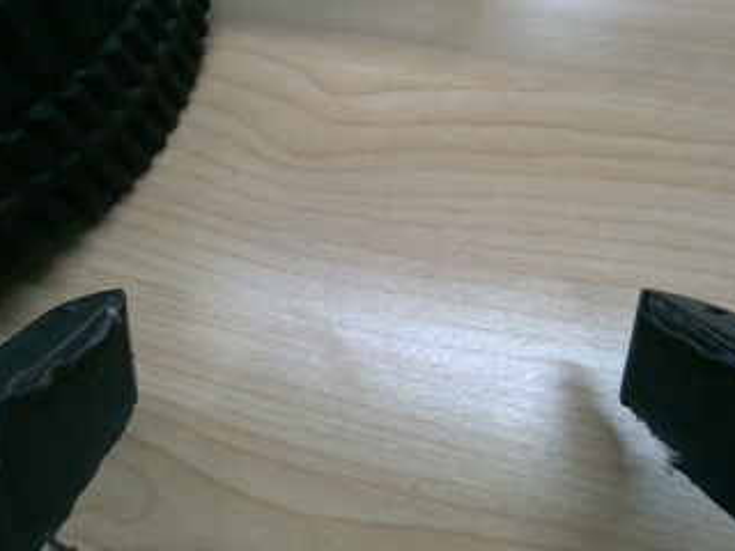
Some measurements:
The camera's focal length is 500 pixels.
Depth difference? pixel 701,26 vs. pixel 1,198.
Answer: 0.049 m.
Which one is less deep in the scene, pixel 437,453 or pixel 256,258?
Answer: I'd say pixel 437,453.
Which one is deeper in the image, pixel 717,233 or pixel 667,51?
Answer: It's pixel 667,51.
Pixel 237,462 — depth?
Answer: It's 0.105 m away.
